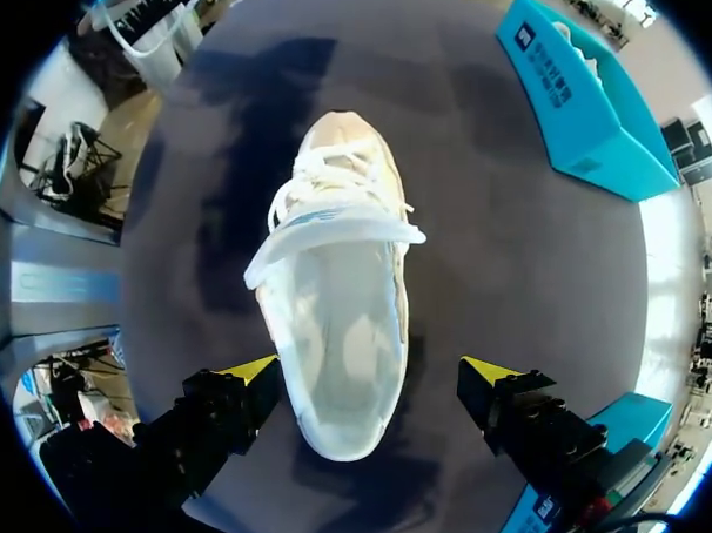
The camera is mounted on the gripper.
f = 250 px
I need to know if the spot at (490, 282) is closer than 20 inches to the camera.
A. Yes
B. No
Answer: A
From where this photo was taken, how far away is the spot at (444, 397)?
A. 17.9 inches
B. 35.5 inches
C. 9.0 inches
D. 4.6 inches
Answer: C
Between the spot at (490, 282) and the spot at (214, 305), what's the distance?
A. 12.0 inches
B. 6.0 inches
Answer: A
Between the spot at (183, 362) and the spot at (425, 469), how far is it?
A. 6.9 inches
B. 2.0 inches
C. 3.7 inches
D. 12.9 inches
Answer: D
depth of the spot at (194, 235)
A. 9.8 inches
B. 2.8 inches
C. 5.2 inches
Answer: A
Estimate the distance from the camera to the spot at (214, 305).
A. 26.7 inches
B. 15.9 inches
C. 5.6 inches
D. 9.5 inches
Answer: D
How far off is the spot at (425, 469) from whoever took this picture?
A. 3.9 inches
B. 5.8 inches
C. 13.0 inches
D. 8.7 inches
Answer: D
I want to know how far the spot at (183, 362) is from the camera.
A. 5.2 inches
B. 9.3 inches
Answer: B
